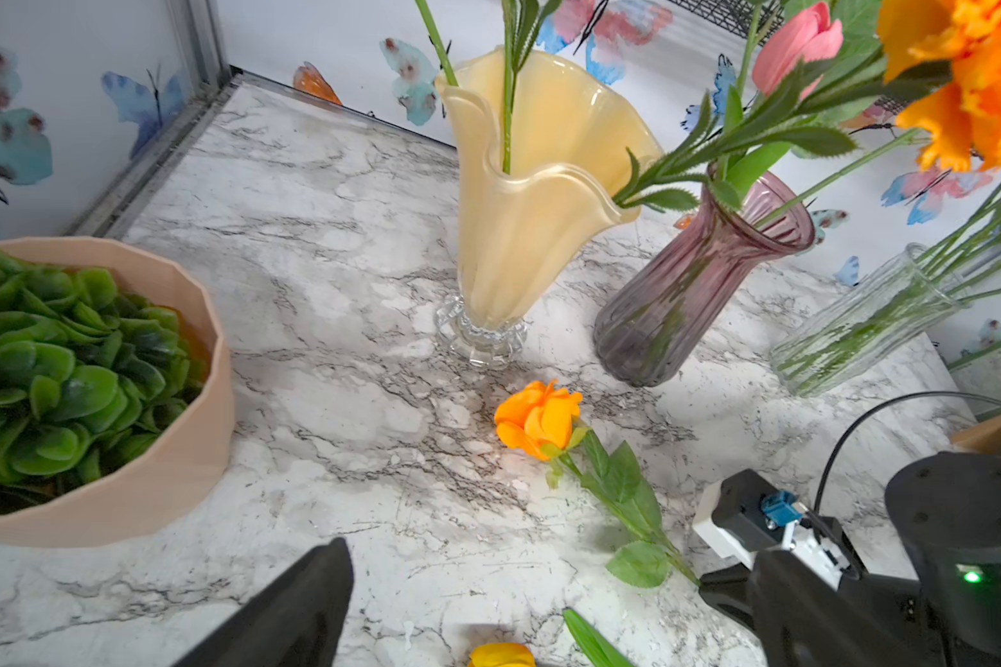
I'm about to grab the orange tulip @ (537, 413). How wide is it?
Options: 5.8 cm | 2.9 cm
5.8 cm
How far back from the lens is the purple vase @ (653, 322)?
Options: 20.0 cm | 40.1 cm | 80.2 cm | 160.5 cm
40.1 cm
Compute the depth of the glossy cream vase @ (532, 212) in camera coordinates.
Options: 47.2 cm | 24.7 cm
24.7 cm
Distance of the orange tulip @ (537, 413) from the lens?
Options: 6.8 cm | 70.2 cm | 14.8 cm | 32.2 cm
32.2 cm
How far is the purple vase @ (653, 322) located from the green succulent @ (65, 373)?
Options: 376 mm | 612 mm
376 mm
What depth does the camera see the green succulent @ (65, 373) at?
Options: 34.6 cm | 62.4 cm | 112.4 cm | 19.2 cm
19.2 cm
